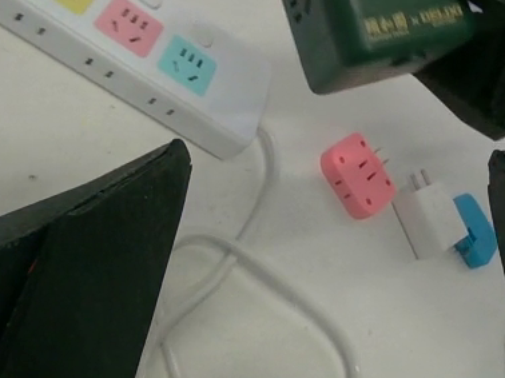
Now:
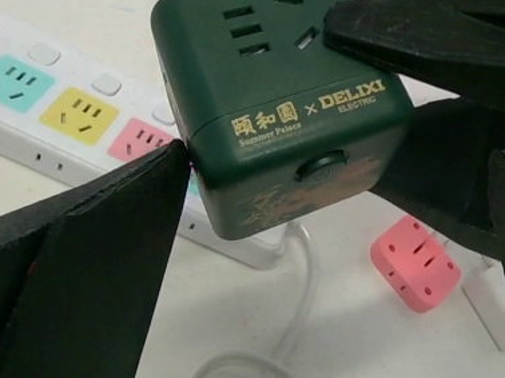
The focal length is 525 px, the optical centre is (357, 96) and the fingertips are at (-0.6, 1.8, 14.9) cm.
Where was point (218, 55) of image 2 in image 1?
out of view
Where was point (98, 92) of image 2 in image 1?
out of view
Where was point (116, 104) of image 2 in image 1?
out of view
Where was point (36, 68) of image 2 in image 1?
out of view
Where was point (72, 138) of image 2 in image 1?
[58, 3]
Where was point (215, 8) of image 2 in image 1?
out of view
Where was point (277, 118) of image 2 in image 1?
[394, 24]
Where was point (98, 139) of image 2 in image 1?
[84, 10]
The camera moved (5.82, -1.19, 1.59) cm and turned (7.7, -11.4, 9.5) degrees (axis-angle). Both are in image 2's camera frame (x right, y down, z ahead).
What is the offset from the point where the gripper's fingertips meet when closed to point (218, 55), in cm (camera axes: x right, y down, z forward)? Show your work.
Match in image 1: out of view, so can't triangulate
Depth ≈ 12.9 cm
Right of the camera = (x - centre x) × depth / focal length = (218 - 357) × 12.9 / 525 = -3.4 cm
Down from the camera = (y - centre y) × depth / focal length = (55 - 96) × 12.9 / 525 = -1.0 cm
Offset = (right, down, depth) - fingertips = (-3.4, -1.0, 12.9) - (-0.6, 1.8, 14.9) = (-2.8, -2.8, -2.0) cm
Would the fingertips close on that exact spot? no
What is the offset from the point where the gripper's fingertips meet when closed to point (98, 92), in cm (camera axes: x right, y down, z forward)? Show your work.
Match in image 1: out of view, so can't triangulate
Depth ≈ 33.3 cm
Right of the camera ≈ -16.6 cm
Down from the camera ≈ -0.3 cm
Offset = (right, down, depth) - fingertips = (-16.6, -0.3, 33.3) - (-0.6, 1.8, 14.9) = (-16.0, -2.1, 18.4) cm
Would the fingertips close on that exact spot? no
